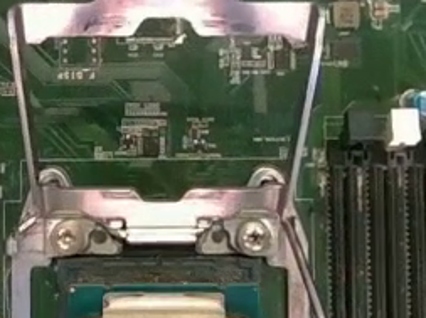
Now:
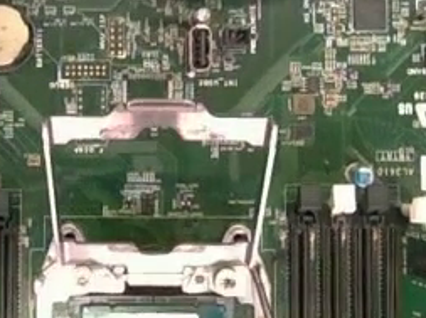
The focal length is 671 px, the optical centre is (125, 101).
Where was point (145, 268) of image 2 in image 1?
[149, 221]
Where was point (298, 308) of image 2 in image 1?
[344, 272]
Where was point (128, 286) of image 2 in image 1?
[128, 245]
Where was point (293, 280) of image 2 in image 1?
[337, 236]
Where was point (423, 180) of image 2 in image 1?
out of view
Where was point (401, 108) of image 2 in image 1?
out of view
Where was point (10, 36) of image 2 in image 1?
out of view
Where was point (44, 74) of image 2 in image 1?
out of view
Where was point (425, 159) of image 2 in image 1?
out of view
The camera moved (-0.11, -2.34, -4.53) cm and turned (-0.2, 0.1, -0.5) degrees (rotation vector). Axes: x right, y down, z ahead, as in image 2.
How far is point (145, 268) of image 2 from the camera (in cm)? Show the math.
Same point in image 1: (149, 221)
Lens distortion: small
With the camera's turn undone = (149, 221) rotated by (0.2, -0.1, 0.5) degrees = (147, 219)
Shift in y = 219 − 268 = -49 px
Pixels from centre = 219 − 101 = 118 px
Depth = (focal length × move down − pixels from centre × move ahead) / shift = (671 × (-2.34) − 118 × (-4.53)) / (-49) = (-1570.14 − (-534.54)) / (-49) = -1035.6 / (-49) = 21.1 cm
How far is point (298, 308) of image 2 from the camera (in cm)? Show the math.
Same point in image 1: (344, 272)
Lens distortion: small
With the camera's turn undone = (344, 272) rotated by (0.2, -0.1, 0.5) degrees = (341, 271)
Shift in x = 341 − 298 = 43 px
Pixels from centre = 341 − 125 = 216 px
Depth = (focal length × move right − pixels from centre × move ahead) / shift = (671 × (-0.11) − 216 × (-4.53)) / 43 = (-73.81 − (-978.48)) / 43 = 904.67 / 43 = 21.0 cm
